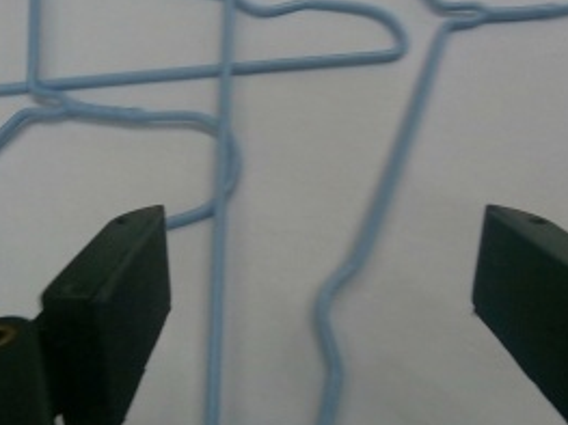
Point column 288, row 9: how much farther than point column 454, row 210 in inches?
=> 1.8 inches.
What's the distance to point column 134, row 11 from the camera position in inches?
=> 9.0 inches.
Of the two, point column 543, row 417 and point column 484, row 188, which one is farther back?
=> Point column 484, row 188.
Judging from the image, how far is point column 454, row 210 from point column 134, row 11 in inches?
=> 6.9 inches.
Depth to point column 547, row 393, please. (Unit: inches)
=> 3.2 inches.
